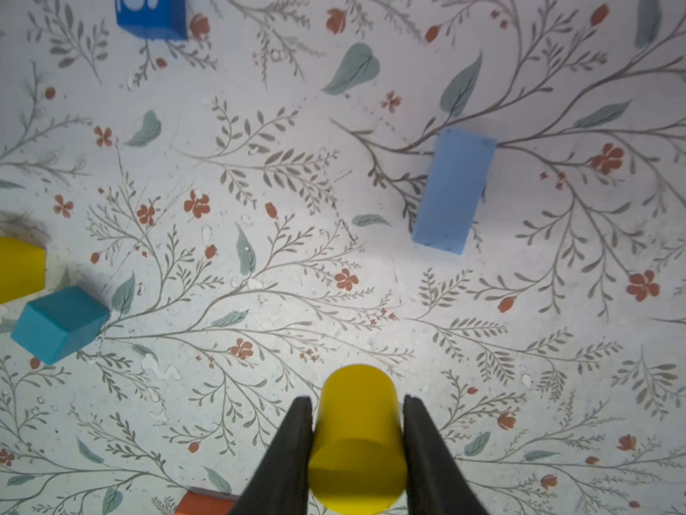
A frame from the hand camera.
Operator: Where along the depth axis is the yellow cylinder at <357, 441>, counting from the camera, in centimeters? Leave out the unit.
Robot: 7.7
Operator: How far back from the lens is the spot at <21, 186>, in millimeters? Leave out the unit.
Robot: 200
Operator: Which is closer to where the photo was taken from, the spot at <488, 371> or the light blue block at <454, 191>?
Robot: light blue block at <454, 191>
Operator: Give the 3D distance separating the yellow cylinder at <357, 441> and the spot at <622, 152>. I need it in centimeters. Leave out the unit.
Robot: 19.6
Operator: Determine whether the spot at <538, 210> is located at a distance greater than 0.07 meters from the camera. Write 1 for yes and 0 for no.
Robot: 1
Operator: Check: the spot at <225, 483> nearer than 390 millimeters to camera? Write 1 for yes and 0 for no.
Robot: 1
